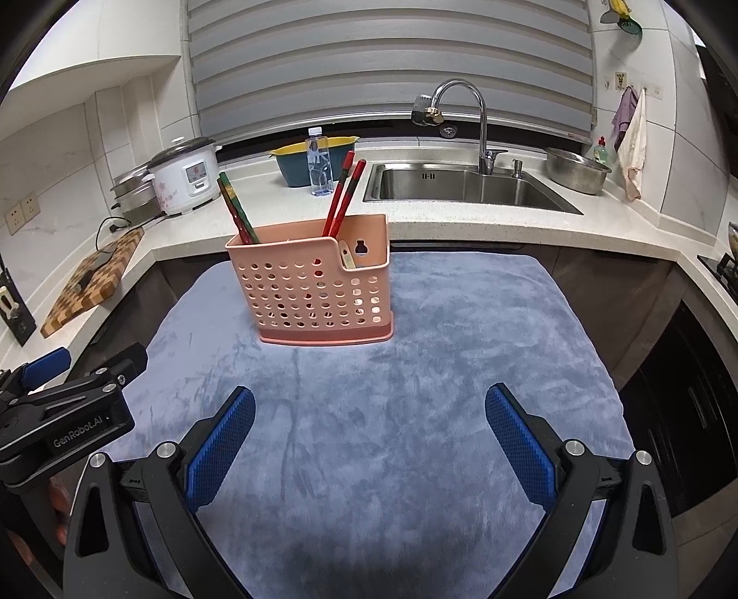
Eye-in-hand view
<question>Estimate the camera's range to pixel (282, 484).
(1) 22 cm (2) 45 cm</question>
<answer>1</answer>
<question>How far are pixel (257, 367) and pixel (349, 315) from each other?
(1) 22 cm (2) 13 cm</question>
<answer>2</answer>
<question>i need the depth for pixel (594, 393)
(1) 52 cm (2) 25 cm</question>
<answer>2</answer>
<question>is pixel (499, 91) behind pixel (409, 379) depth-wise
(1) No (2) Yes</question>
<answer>2</answer>
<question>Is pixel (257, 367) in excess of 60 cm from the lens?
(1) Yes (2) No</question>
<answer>2</answer>
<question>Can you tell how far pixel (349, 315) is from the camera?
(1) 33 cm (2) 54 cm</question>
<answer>1</answer>
